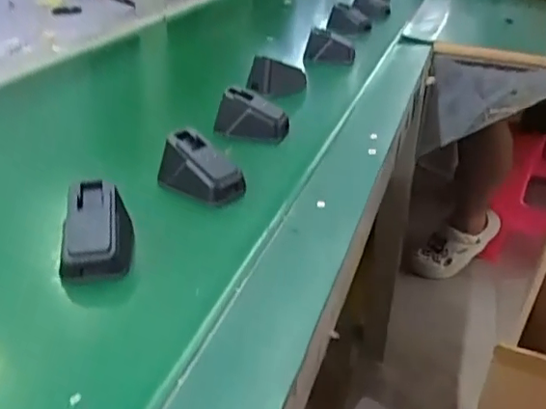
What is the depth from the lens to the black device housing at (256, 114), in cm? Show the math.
Edges: (218, 109), (289, 125)
Real span parallel to the image plane: about 7.1 cm
Span in pixels = sqrt((289 - 218)^2 + (125 - 109)^2) = 73 px
Focal length: about 580 px
Distance from the camera = focal length * real span / span in pixels = 580 * 7.1 / 73 = 56.4 cm
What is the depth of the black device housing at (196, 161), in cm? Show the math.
Edges: (163, 153), (245, 185)
Real span parallel to the image plane: about 7.1 cm
Span in pixels = sqrt((245 - 163)^2 + (185 - 153)^2) = 88 px
Distance from the camera = focal length * real span / span in pixels = 580 * 7.1 / 88 = 46.8 cm
